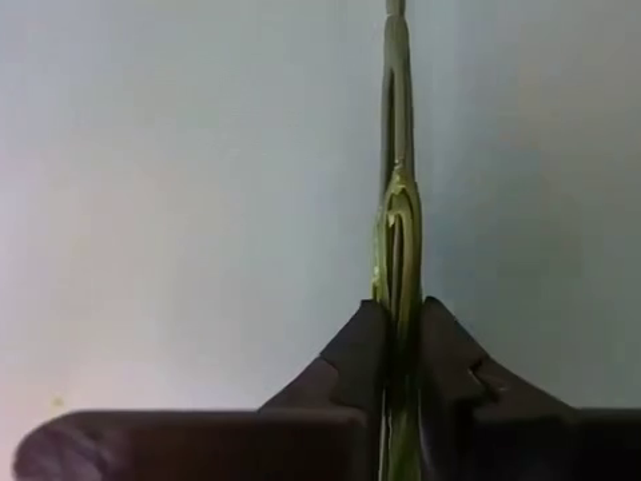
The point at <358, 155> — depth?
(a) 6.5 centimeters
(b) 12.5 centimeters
(b)
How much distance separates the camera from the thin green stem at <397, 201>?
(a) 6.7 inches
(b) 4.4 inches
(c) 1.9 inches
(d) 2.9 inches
(b)
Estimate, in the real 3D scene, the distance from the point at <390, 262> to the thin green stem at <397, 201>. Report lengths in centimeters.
1.7 centimeters
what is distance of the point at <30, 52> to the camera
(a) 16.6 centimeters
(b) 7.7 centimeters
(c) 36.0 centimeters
(a)
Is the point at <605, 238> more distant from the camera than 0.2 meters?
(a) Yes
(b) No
(b)
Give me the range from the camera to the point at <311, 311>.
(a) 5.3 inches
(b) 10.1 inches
(a)
